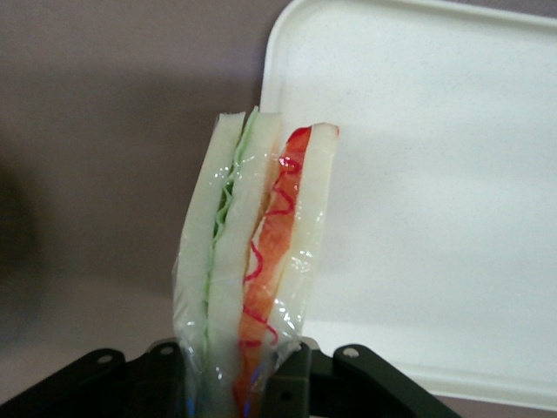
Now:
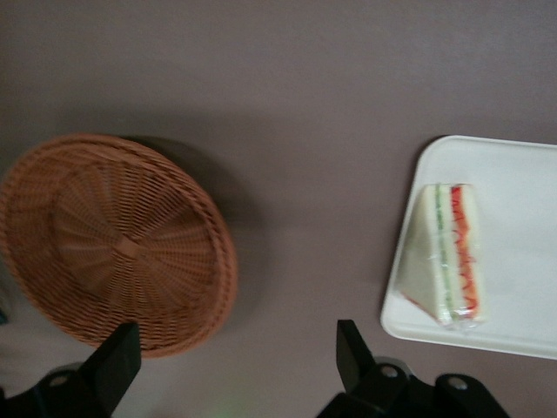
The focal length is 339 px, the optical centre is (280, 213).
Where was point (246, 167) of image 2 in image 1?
out of view
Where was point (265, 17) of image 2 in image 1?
out of view
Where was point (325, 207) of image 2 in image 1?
[112, 147]
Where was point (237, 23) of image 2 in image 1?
out of view
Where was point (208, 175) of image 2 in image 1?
out of view
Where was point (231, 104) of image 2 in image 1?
out of view
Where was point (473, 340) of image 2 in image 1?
hidden
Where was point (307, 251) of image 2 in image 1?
[98, 228]
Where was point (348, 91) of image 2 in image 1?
out of view
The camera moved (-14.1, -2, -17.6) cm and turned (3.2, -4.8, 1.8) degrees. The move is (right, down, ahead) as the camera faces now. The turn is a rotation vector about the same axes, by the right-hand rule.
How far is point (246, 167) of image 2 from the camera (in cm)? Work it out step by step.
In image 1: out of view, so can't triangulate
Estimated depth ≈ 38.8 cm
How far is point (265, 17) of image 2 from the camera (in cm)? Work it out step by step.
In image 1: out of view, so can't triangulate
Estimated depth ≈ 32.9 cm
